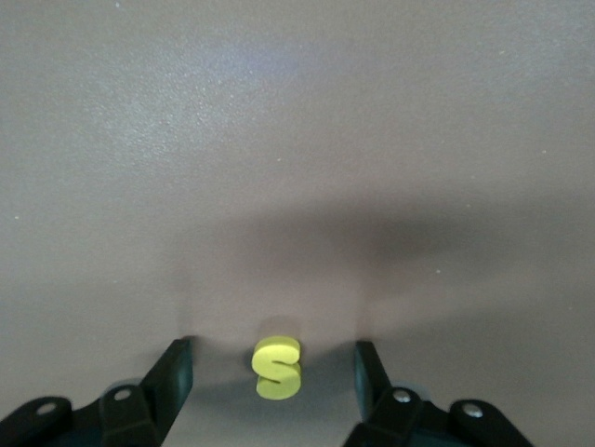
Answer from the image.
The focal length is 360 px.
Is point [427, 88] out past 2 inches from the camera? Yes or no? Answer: Yes
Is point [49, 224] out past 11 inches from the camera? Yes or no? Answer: No
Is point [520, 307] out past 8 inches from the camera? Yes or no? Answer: No
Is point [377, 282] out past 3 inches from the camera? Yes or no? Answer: Yes
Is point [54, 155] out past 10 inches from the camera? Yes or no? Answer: No
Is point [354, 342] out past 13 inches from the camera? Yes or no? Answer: No
